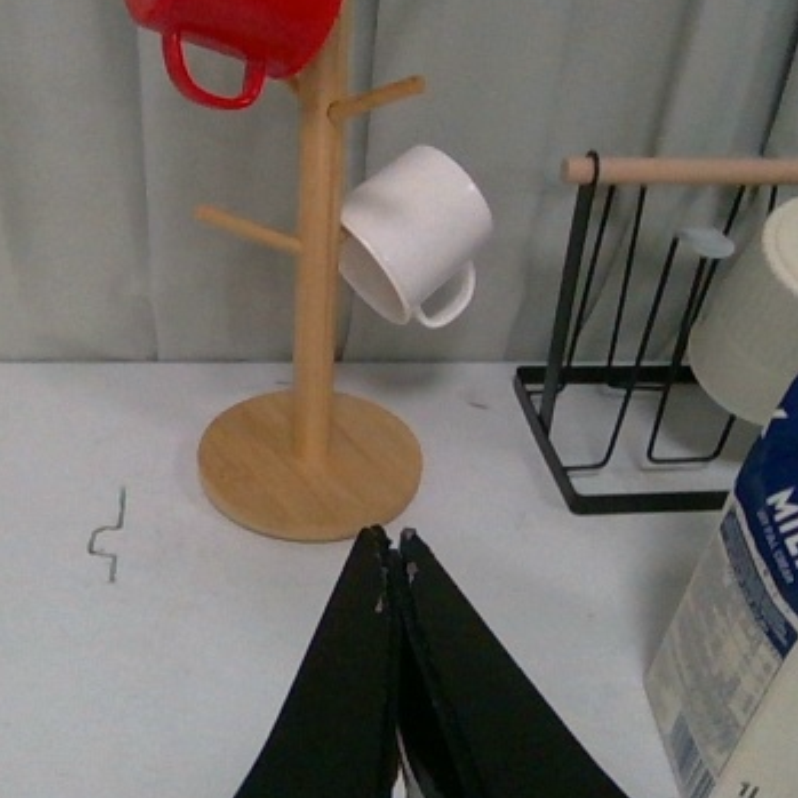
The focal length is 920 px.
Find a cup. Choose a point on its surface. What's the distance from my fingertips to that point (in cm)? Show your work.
Where the fingertips would meet: at (367, 536), depth ~ 10.2 cm
Cup: at (417, 220), depth ~ 44.2 cm
Ahead = object depth - fingertip depth = 44.2 - 10.2 = 34.0 cm
Right of the fingertips ~ 5.4 cm
Down from the fingertips ~ -8.1 cm
Total distance = sqrt(ahead**2 + right**2 + down**2) = sqrt(34.0**2 + 5.4**2 + (-8.1)**2) = 35.4 cm
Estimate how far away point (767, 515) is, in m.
0.311
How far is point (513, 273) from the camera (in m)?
0.570
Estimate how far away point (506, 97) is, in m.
0.495
